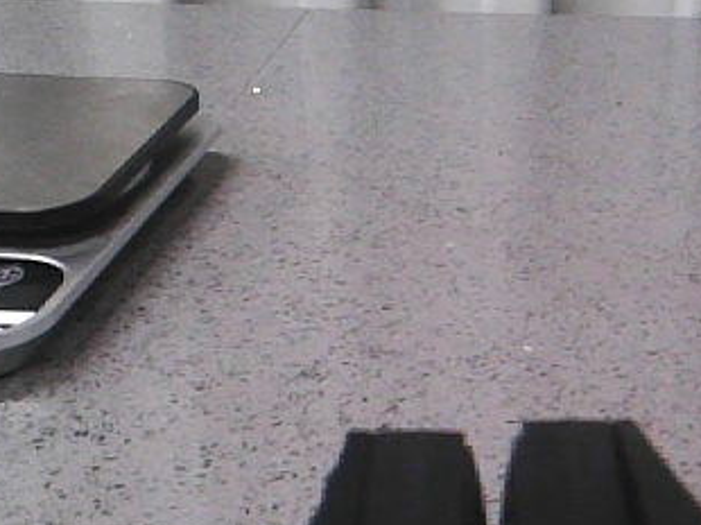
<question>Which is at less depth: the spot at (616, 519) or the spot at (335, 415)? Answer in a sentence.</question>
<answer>In this photo, of the spot at (616, 519) and the spot at (335, 415), the one closer to the camera is the spot at (616, 519).</answer>
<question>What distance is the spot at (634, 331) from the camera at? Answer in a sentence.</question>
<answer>From where the picture was taken, the spot at (634, 331) is about 0.351 meters away.</answer>
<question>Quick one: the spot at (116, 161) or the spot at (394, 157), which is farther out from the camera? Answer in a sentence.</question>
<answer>Between the spot at (394, 157) and the spot at (116, 161), the one lying at greater depth is the spot at (394, 157).</answer>
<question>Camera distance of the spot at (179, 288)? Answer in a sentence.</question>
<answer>The camera is separated from the spot at (179, 288) by 0.386 meters.</answer>
